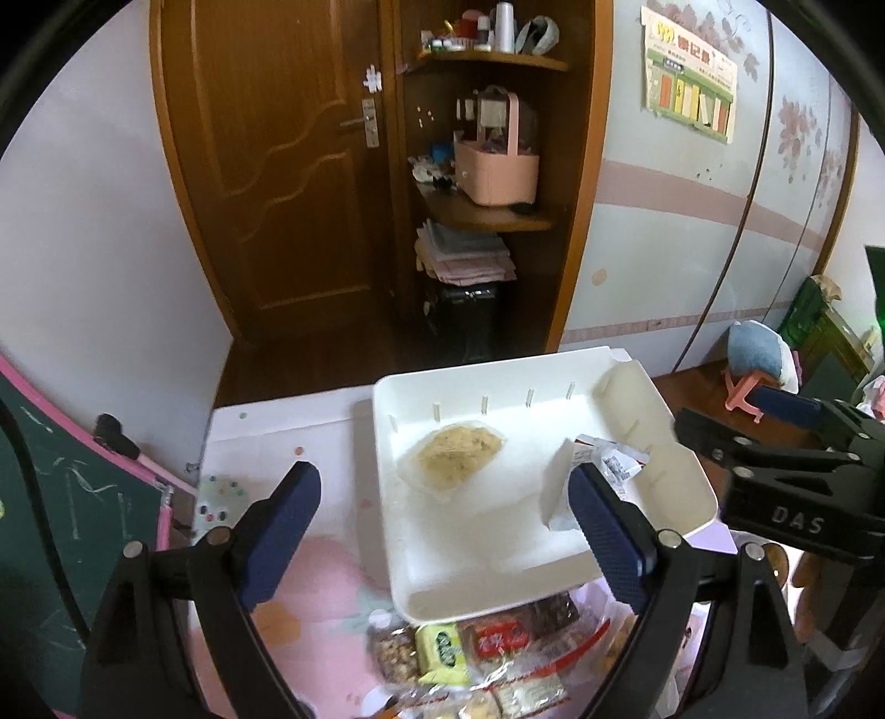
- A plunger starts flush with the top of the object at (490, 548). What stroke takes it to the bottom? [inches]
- around 3.2in
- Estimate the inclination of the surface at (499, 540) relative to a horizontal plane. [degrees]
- around 9°
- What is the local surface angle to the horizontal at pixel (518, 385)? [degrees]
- around 86°
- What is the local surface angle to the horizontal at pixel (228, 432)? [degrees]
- around 0°
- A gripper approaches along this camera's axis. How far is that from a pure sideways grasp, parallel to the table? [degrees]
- around 46°
